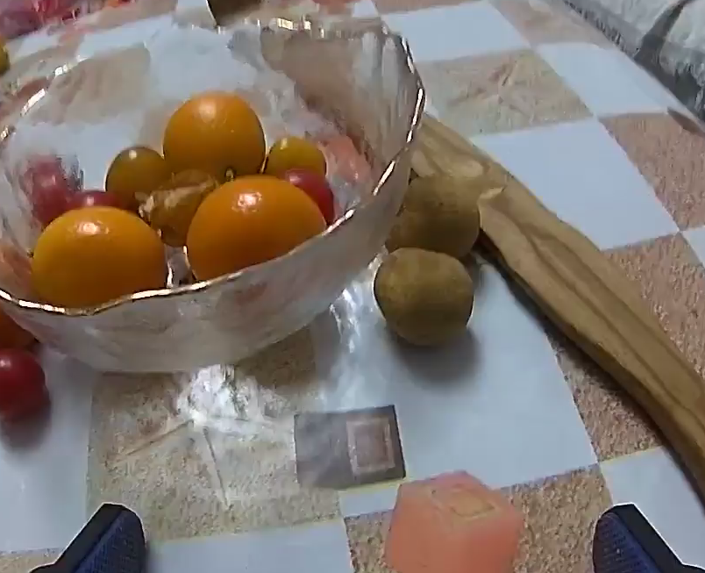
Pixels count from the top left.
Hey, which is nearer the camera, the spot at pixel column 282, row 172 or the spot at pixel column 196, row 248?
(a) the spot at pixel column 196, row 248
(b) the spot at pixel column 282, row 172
a
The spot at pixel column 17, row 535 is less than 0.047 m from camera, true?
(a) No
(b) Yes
a
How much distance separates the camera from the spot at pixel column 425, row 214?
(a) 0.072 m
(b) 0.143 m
b
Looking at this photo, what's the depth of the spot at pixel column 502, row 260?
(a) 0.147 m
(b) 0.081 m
a
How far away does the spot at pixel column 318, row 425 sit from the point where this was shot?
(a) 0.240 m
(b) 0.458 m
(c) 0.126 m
c
